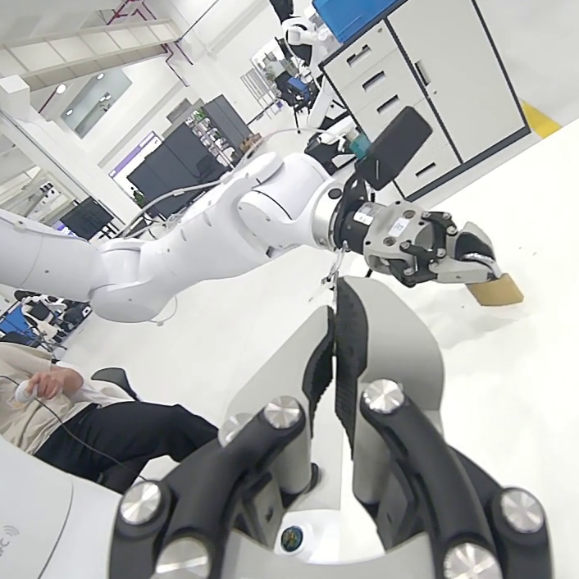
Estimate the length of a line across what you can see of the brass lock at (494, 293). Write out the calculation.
Real size ≈ 4.2 cm
Endpoints: (475, 299), (517, 287)
Size in pixels = √((517 - 475)² + (299 - 287)²) = 44 px
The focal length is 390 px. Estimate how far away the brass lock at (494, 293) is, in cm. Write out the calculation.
Distance = focal length · real size / size in pixels = 390 · 4.2 / 44 = 37.2 cm
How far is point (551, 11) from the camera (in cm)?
310.6
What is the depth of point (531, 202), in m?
0.477
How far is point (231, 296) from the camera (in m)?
3.110
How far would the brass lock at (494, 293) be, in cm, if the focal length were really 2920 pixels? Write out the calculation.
Distance = focal length · real size / size in pixels = 2920 · 4.2 / 44 = 278.7 cm
